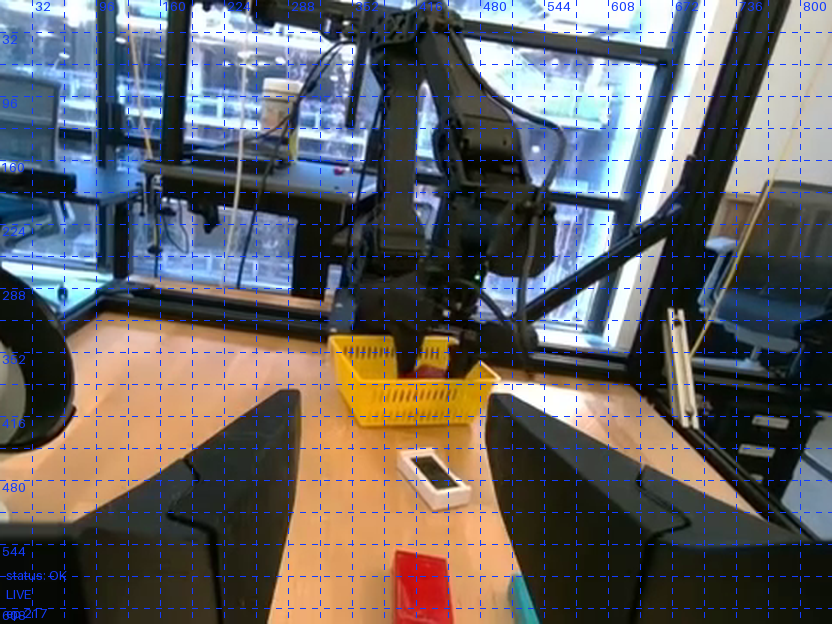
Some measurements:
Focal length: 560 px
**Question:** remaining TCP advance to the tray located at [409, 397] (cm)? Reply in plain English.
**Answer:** Along the tool axis, the tray located at [409, 397] sits beyond the tool tip by 37.8 cm.

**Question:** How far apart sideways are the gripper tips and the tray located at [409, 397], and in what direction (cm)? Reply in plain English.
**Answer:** Relative to the jaws, the side-to-side position of the tray located at [409, 397] is 5.5 cm to the right.

